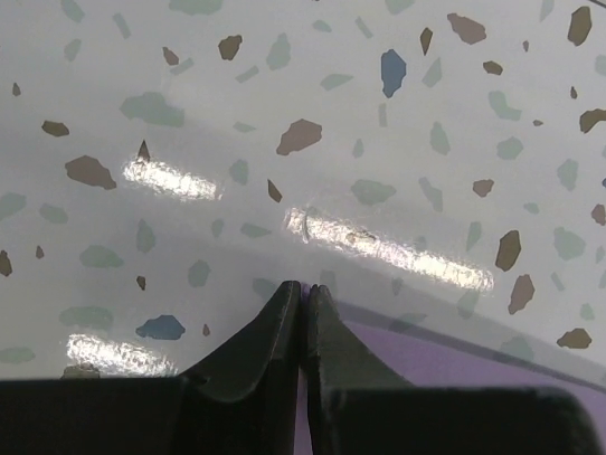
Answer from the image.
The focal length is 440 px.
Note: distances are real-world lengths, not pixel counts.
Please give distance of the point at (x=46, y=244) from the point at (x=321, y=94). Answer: roughly 13.4 cm
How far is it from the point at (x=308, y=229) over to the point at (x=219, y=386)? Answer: roughly 13.1 cm
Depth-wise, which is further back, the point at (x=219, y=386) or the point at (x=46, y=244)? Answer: the point at (x=46, y=244)
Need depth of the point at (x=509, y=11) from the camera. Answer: roughly 20.4 cm
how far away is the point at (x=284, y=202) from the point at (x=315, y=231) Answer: roughly 1.9 cm
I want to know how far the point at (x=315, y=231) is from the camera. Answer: roughly 19.8 cm
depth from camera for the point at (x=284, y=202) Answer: roughly 19.6 cm
